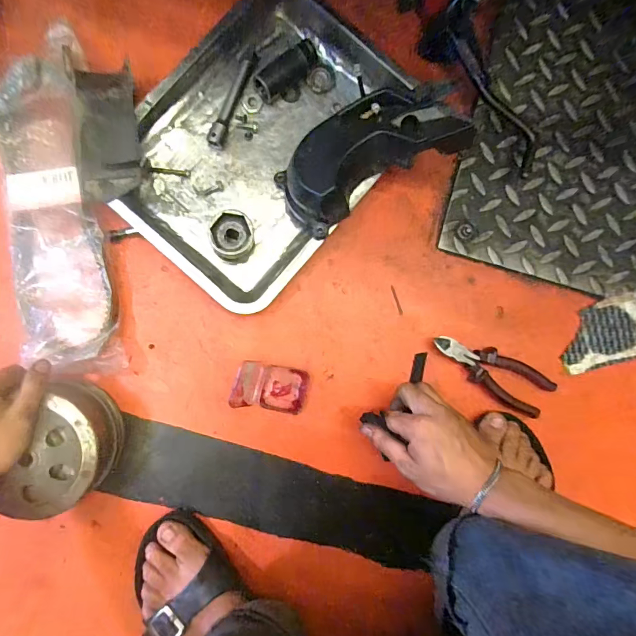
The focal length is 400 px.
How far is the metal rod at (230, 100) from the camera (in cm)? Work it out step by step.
Opposite edges: (252, 50), (213, 147)
Real size across the view ≈ 12.7 cm
Apparent size = √((252 - 213)² + (147 - 50)²) = 105 px
Distance = focal length · real size / apparent size = 400 · 12.7 / 105 = 48.4 cm
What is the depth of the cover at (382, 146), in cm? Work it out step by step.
Opposite edges: (294, 224), (461, 117)
Real size across the view ≈ 21.5 cm
Apparent size = √((461 - 294)² + (224 - 117)²) = 198 px
Distance = focal length · real size / apparent size = 400 · 21.5 / 198 = 43.4 cm
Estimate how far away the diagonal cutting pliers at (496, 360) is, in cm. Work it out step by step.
Opposite edges: (434, 346), (539, 409)
Real size across the view ≈ 15.1 cm
Apparent size = √((539 - 434)² + (409 - 346)²) = 122 px
Distance = focal length · real size / apparent size = 400 · 15.1 / 122 = 49.5 cm
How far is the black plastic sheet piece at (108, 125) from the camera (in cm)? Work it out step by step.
Opposite edges: (97, 71), (109, 202)
Real size across the view ≈ 14.7 cm
Apparent size = √((109 - 97)² + (202 - 71)²) = 132 px
Distance = focal length · real size / apparent size = 400 · 14.7 / 132 = 44.5 cm
